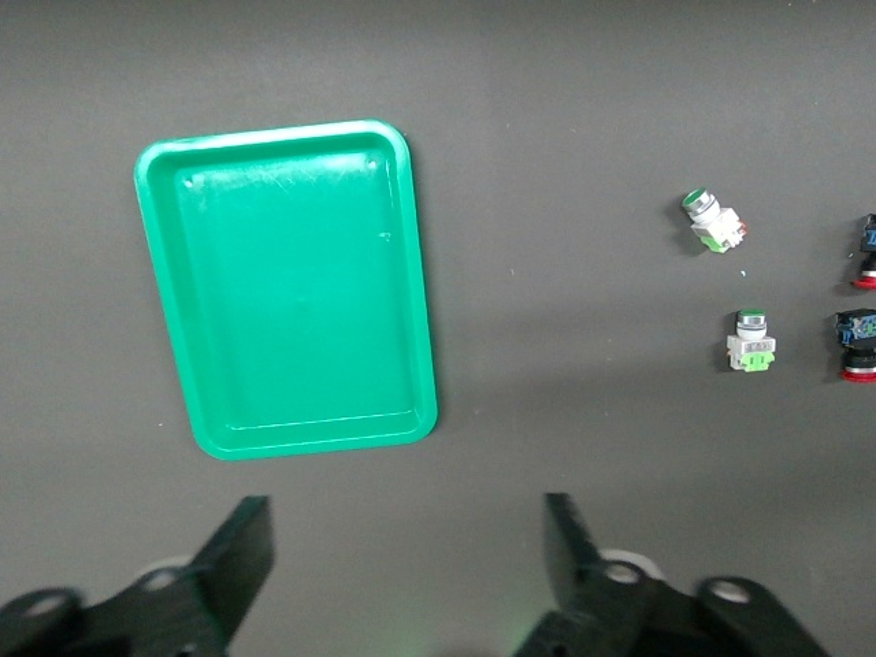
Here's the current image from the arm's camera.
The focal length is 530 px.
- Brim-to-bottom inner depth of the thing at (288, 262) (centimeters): 3 centimeters
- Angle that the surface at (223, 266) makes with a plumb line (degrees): 89 deg
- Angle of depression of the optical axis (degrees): 76 deg
